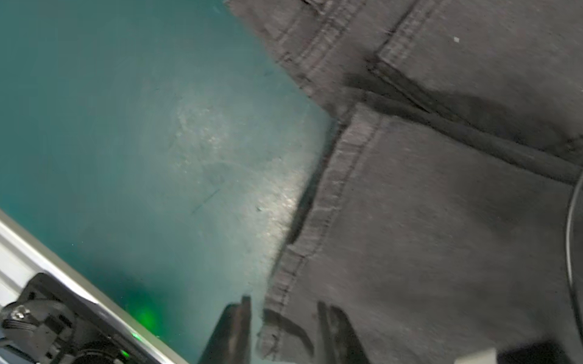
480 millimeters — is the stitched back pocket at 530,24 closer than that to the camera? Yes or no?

yes

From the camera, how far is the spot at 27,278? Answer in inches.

14.9 inches

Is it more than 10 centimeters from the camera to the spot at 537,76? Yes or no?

yes

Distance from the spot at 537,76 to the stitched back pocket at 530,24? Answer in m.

0.030 meters

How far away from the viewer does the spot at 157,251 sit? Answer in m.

0.345 meters

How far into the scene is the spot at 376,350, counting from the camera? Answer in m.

0.337 meters

